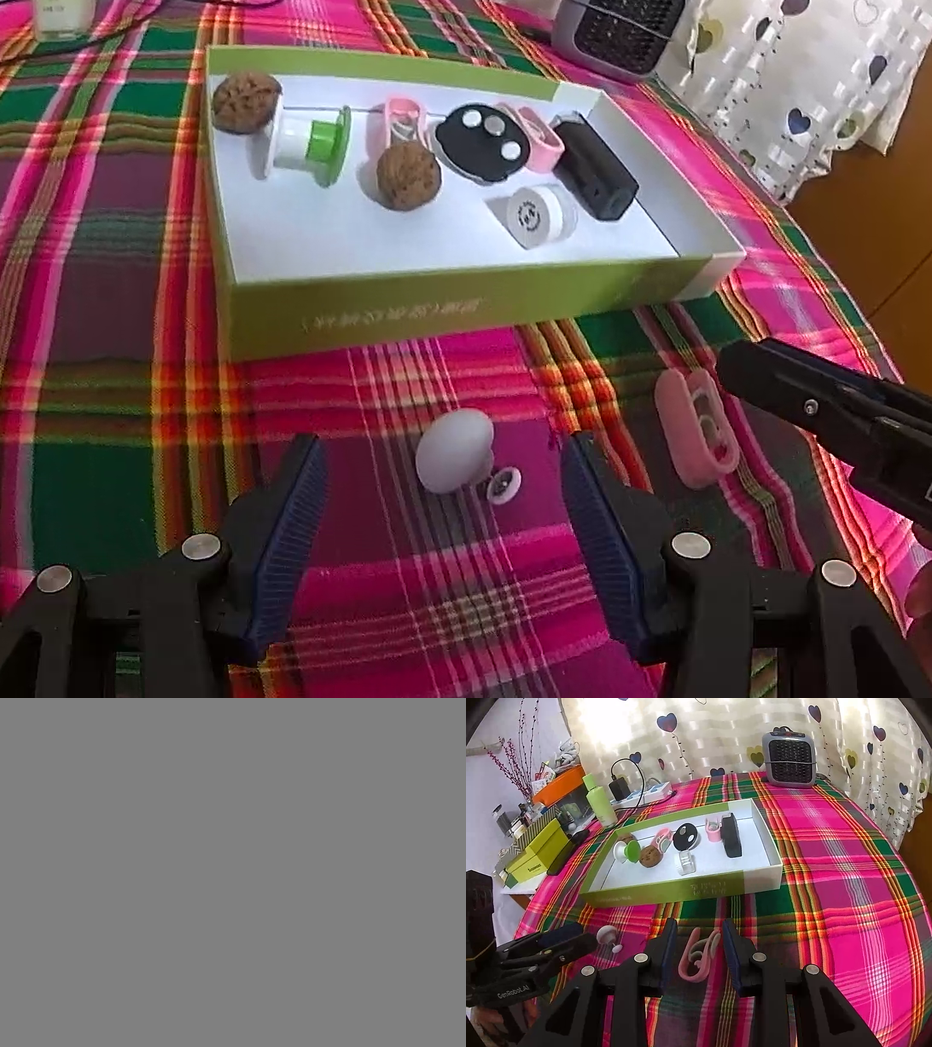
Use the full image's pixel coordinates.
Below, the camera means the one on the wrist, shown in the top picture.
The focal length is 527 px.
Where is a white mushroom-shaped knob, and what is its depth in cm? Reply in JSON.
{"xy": [453, 453], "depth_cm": 13.4}
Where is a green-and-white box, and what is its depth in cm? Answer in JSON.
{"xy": [444, 311], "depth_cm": 16.9}
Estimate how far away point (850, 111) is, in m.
0.72
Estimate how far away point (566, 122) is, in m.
0.28
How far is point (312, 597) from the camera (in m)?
0.12
